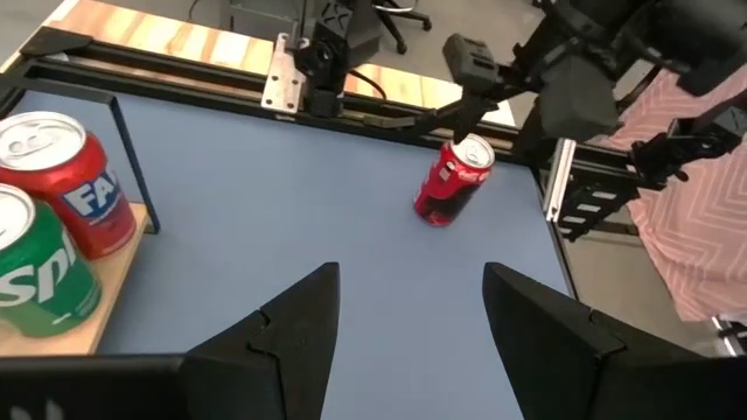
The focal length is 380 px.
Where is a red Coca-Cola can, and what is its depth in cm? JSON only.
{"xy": [462, 165], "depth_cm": 43.3}
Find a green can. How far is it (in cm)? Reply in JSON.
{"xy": [50, 286], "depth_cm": 24.6}
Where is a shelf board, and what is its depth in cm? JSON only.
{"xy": [76, 342], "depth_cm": 29.5}
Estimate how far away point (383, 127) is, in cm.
58.5
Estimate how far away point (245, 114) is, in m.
0.554
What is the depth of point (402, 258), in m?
0.478
